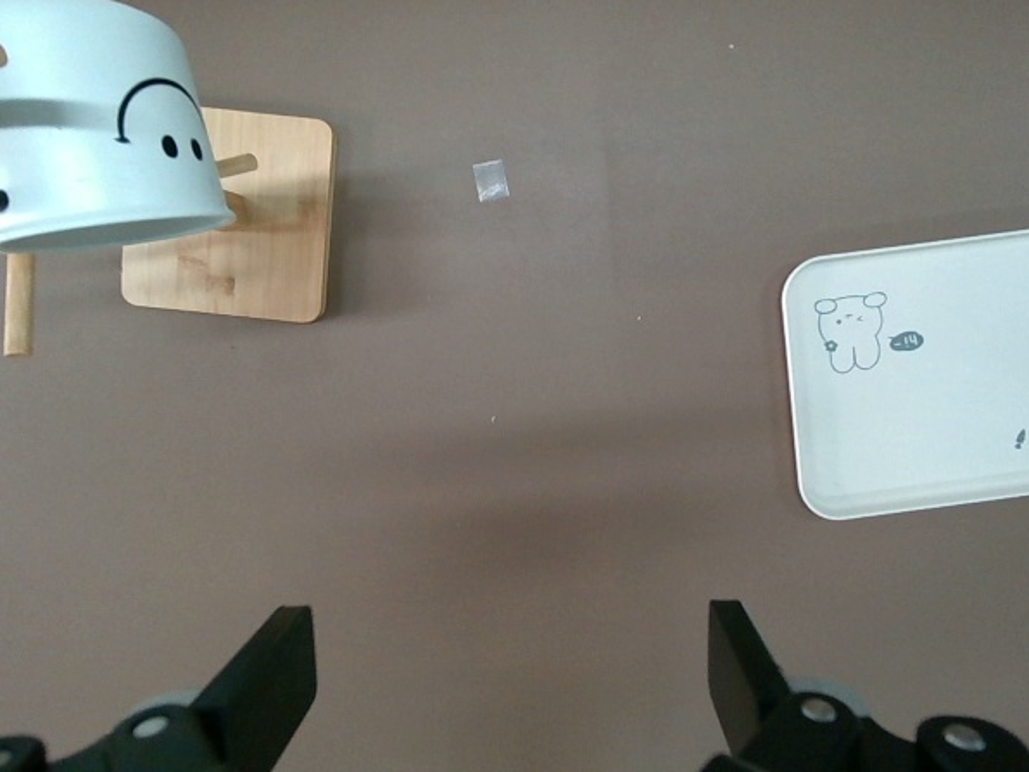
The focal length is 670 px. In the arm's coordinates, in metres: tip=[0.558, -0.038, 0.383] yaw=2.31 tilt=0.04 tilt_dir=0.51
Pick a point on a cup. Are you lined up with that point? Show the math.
Cup: at (102, 125)
Going straight down, the gripper lands at: (550, 381)
Error right in the picture: about -0.163 m
Error up in the picture: about 0.145 m
Picture right, in the arm's axes = (cos(yaw), sin(yaw)) = (cos(2.31), sin(2.31)) = (-0.674, 0.739)
Picture up, in the arm's axes = (-sin(yaw), cos(yaw)) = (-0.739, -0.674)
Move = error right * picture right + error up * picture up = -0.163 * (-0.674, 0.739) + 0.145 * (-0.739, -0.674) = (0.003, -0.218) m
Target = tip + move = (0.558, -0.038) + (0.003, -0.218) = (0.561, -0.256) m
Length of the move = sqrt(0.003^2 + (-0.218)^2) = 0.218 m
Lined up (within 0.02 m)? 0.218 >= 0.02, so no
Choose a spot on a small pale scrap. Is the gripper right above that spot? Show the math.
Small pale scrap: at (492, 183)
Going straight down, the gripper lands at: (550, 381)
Error right in the picture: about -0.043 m
Error up in the picture: about 0.159 m
Picture right, in the arm's axes = (cos(yaw), sin(yaw)) = (cos(2.31), sin(2.31)) = (-0.674, 0.739)
Picture up, in the arm's axes = (-sin(yaw), cos(yaw)) = (-0.739, -0.674)
Move = error right * picture right + error up * picture up = -0.043 * (-0.674, 0.739) + 0.159 * (-0.739, -0.674) = (-0.089, -0.139) m
Target = tip + move = (0.558, -0.038) + (-0.089, -0.139) = (0.469, -0.177) m
Length of the move = sqrt((-0.089)^2 + (-0.139)^2) = 0.165 m
Lined up (within 0.02 m)? 0.165 >= 0.02, so no
